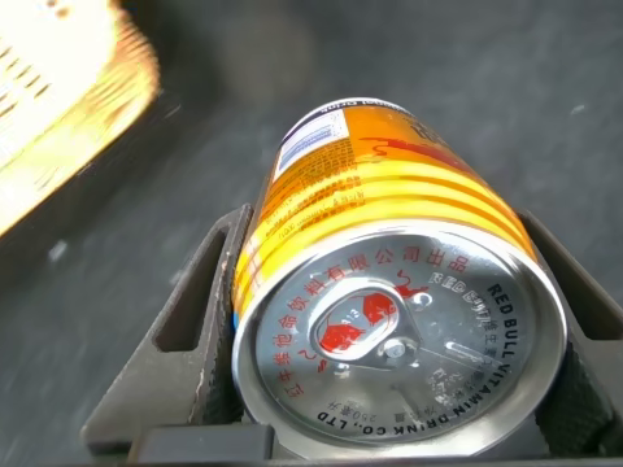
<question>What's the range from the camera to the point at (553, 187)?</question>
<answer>0.242 metres</answer>
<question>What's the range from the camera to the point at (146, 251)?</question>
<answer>0.217 metres</answer>
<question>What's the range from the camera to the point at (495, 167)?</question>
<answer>0.236 metres</answer>
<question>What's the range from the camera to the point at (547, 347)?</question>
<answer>0.075 metres</answer>
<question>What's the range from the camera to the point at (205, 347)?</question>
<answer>0.078 metres</answer>
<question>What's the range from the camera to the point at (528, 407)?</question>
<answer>0.078 metres</answer>
